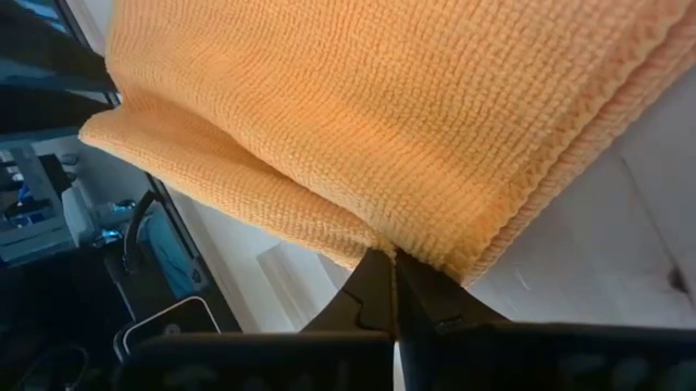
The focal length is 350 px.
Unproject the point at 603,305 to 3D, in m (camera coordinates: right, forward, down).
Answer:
(0.057, 0.078, 0.024)

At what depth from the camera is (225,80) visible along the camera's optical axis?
0.400 feet

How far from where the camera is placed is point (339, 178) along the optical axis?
10.3 cm

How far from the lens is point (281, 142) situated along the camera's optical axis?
0.111m

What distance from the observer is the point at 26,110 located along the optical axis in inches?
6.52

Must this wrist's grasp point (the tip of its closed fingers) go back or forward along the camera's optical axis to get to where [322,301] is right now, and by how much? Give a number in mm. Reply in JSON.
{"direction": "forward", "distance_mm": 33}

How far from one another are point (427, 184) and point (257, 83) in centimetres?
6.7

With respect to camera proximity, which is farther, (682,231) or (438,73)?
(438,73)

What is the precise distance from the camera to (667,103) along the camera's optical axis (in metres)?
0.063

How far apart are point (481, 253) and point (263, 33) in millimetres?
95

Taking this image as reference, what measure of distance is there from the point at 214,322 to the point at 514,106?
0.603ft

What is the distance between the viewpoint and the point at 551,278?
0.083m

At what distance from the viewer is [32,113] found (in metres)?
0.168

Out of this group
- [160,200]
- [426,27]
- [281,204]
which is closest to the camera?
[426,27]

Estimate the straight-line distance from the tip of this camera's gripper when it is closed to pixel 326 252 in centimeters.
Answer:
1.8

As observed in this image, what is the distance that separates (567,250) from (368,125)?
5.9cm

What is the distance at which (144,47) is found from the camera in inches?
5.38

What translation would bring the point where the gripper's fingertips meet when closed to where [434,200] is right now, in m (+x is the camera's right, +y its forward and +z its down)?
(0.012, -0.016, -0.018)

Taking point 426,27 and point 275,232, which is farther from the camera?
point 275,232

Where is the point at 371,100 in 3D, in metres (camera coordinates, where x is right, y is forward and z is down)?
(0.007, 0.100, -0.027)

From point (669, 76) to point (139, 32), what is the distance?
6.41 inches

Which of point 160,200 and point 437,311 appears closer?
point 437,311

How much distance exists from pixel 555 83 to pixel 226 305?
186mm

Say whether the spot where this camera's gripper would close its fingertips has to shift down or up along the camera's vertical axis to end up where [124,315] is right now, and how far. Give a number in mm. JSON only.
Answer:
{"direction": "down", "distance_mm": 44}

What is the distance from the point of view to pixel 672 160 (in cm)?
6.3

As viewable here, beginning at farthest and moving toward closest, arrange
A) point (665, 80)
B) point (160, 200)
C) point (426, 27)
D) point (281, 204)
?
point (160, 200)
point (281, 204)
point (426, 27)
point (665, 80)

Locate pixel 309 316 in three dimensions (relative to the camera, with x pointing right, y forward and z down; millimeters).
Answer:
(-16, 152, 52)
